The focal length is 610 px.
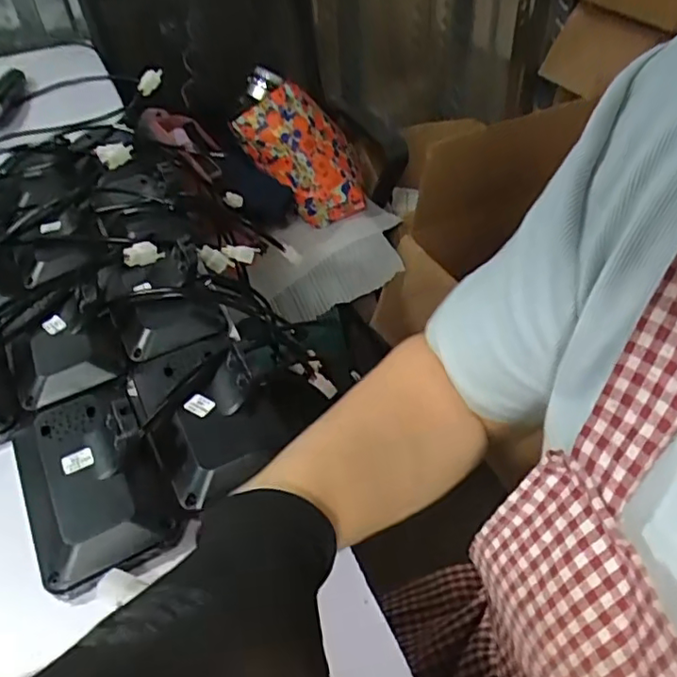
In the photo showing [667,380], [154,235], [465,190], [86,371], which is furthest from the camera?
[465,190]

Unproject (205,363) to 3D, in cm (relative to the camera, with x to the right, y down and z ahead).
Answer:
(-10.7, 2.0, 48.3)

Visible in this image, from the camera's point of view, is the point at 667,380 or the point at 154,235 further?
the point at 154,235

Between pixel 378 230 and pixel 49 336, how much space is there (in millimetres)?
825

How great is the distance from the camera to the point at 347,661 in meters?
0.345

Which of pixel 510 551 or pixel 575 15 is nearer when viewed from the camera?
pixel 510 551

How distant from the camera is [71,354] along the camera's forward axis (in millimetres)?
506

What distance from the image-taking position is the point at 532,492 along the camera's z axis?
25.4cm

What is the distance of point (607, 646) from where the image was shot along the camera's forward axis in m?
0.218

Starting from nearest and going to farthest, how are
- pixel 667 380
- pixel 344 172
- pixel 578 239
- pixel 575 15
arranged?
1. pixel 667 380
2. pixel 578 239
3. pixel 344 172
4. pixel 575 15

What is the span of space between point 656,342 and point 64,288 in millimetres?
486

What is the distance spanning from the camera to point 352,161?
47.24 inches

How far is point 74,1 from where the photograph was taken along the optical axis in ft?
4.001

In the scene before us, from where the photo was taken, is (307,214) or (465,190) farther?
(307,214)

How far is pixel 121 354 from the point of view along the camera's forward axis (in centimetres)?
51.8

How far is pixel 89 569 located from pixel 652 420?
334 millimetres

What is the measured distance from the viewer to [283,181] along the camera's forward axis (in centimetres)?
120.7

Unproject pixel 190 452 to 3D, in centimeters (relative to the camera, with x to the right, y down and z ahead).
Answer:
(-10.4, 8.0, 42.4)

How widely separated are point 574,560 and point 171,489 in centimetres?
28.4

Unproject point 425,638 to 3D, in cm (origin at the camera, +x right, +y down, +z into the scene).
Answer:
(6.9, 23.8, 47.3)

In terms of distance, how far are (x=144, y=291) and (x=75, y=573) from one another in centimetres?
26.5

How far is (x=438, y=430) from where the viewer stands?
13.24 inches

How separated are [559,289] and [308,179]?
0.972 m
